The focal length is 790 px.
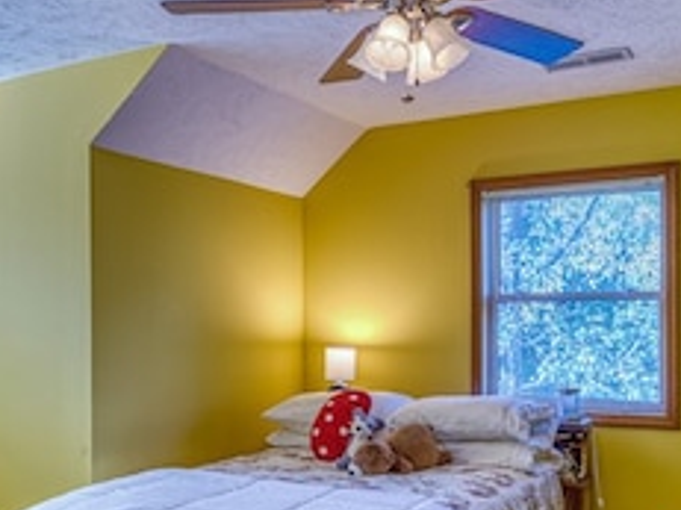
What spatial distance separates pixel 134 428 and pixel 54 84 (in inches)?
64.3

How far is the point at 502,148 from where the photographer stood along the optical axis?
436 cm

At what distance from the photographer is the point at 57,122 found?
3650mm

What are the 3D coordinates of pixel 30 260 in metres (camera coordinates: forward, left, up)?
(3.68, 1.46, -0.04)

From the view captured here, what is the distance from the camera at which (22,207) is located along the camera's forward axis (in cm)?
373

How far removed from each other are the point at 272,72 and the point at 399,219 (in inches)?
50.2

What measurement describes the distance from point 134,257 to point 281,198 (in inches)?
50.0

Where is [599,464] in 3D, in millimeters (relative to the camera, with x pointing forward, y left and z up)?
(3925, -1307, -1071)

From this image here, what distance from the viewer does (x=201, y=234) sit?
4174 millimetres

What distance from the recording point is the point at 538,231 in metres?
4.29

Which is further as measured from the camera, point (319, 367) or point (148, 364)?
point (319, 367)

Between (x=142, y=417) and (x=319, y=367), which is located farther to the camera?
(x=319, y=367)

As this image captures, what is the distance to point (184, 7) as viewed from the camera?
2.21m

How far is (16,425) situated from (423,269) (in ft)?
7.56

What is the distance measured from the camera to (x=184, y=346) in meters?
4.00

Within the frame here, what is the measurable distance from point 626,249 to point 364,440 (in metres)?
1.72

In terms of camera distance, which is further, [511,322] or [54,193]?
[511,322]

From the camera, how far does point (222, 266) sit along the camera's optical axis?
4.29 m

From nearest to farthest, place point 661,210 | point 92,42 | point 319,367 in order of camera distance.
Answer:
point 92,42, point 661,210, point 319,367

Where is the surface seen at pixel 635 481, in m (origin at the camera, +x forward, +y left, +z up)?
(3.85, -1.46, -1.14)

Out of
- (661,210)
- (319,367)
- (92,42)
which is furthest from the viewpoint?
(319,367)

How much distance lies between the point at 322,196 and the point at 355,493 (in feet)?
8.07

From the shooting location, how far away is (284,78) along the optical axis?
3.84 metres
